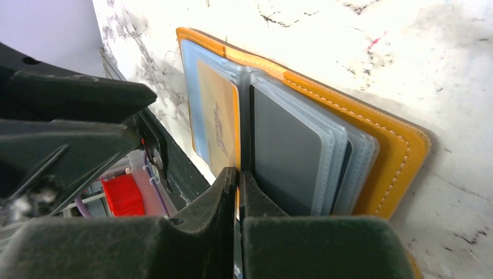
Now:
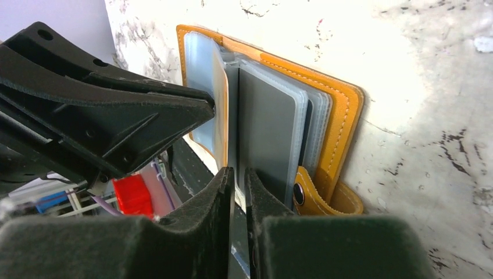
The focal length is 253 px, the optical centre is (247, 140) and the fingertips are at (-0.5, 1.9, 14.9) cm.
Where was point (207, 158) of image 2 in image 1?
[208, 174]
